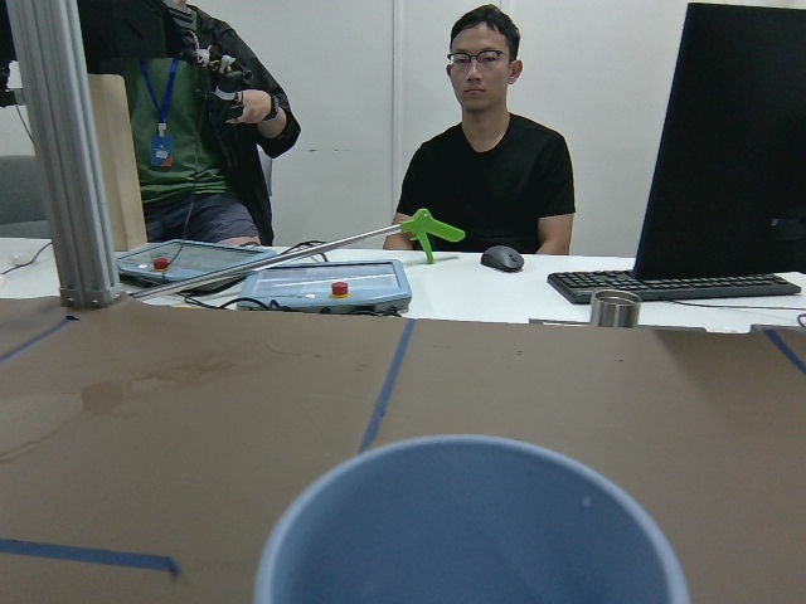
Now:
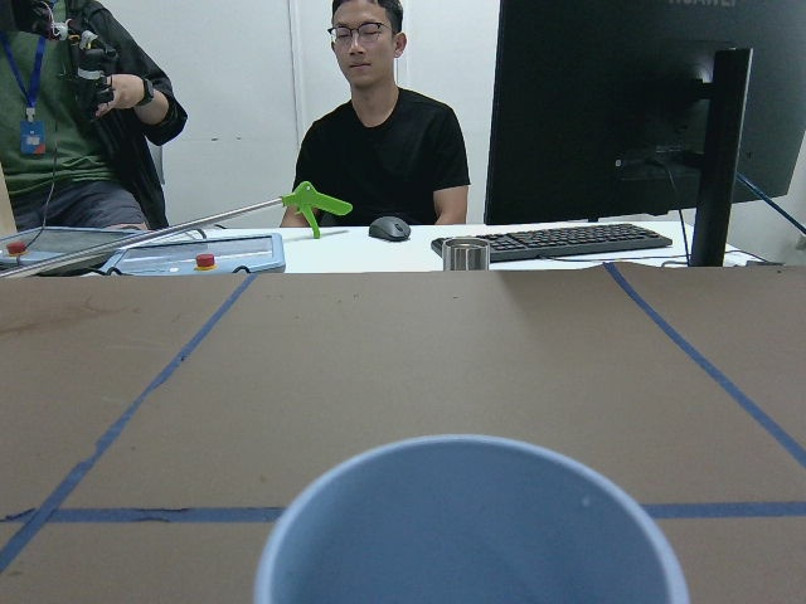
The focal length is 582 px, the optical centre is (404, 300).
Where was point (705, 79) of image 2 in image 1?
out of view
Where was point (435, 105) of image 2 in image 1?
[546, 132]
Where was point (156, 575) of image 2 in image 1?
out of view
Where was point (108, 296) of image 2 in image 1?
[284, 336]
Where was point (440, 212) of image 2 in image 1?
[544, 239]
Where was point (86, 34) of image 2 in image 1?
[225, 58]
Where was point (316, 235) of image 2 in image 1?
[430, 261]
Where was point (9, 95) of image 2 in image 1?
[144, 111]
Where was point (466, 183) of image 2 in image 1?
[571, 211]
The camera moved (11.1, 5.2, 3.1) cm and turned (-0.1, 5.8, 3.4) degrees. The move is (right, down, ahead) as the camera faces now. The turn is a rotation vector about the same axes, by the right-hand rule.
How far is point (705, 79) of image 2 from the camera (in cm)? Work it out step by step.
Match in image 1: out of view, so can't triangulate
Depth by eye ≈ 73.3 cm
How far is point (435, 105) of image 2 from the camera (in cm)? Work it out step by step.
Match in image 1: (546, 132)
Lens distortion: small
Corrected for the turn = (546, 132) rotated by (0.1, -5.8, -3.4) degrees = (475, 128)
Shift in x = 475 - 435 = 40 px
Pixels from centre = 475 - 404 = 71 px
Depth = (focal length · move right - pixels from centre · move ahead) / shift = (582 · 11.1 - 71 · 3.1) / 40 = (6460.2 - 220.1) / 40 = 6240.1 / 40 = 156.0 cm
